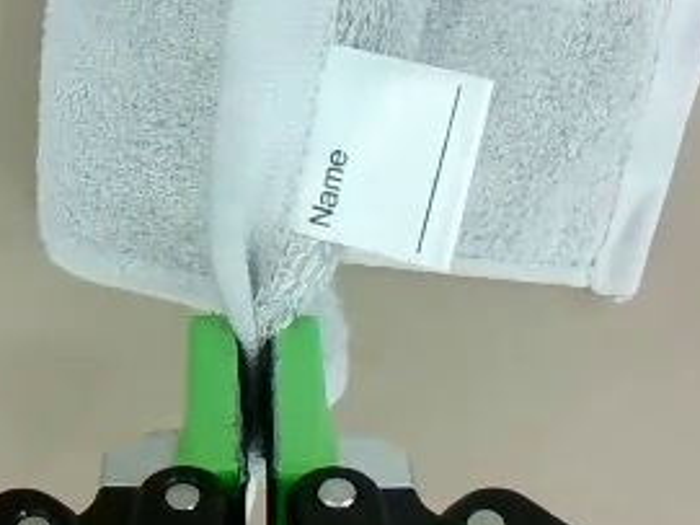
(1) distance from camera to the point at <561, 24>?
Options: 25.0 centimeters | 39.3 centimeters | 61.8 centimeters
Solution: 25.0 centimeters
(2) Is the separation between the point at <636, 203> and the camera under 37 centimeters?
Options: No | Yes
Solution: Yes
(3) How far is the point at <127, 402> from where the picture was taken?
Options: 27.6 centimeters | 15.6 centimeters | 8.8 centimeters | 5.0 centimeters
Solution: 27.6 centimeters
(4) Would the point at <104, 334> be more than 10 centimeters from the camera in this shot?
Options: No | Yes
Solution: Yes
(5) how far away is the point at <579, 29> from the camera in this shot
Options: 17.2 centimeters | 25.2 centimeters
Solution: 25.2 centimeters
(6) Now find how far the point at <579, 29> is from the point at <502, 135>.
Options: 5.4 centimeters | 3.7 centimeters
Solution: 3.7 centimeters
